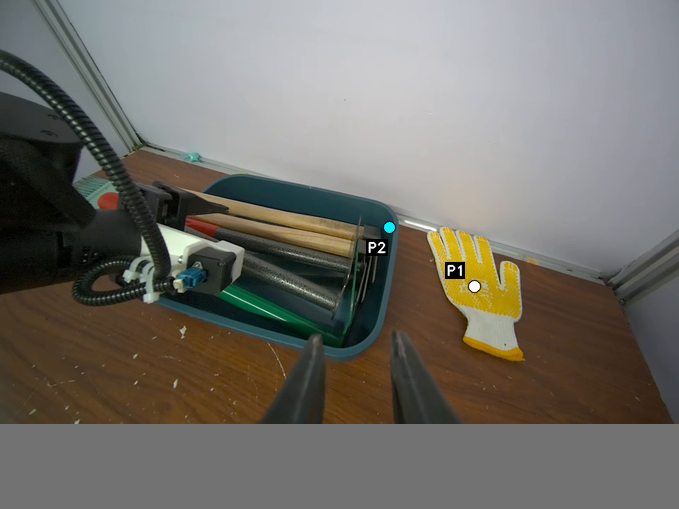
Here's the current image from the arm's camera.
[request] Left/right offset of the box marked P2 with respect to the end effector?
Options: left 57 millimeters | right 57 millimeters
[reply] right 57 millimeters
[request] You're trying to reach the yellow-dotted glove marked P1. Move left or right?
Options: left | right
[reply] right
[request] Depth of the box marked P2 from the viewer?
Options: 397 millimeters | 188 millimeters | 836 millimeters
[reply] 397 millimeters
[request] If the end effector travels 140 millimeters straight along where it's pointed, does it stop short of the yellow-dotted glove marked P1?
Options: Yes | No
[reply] Yes
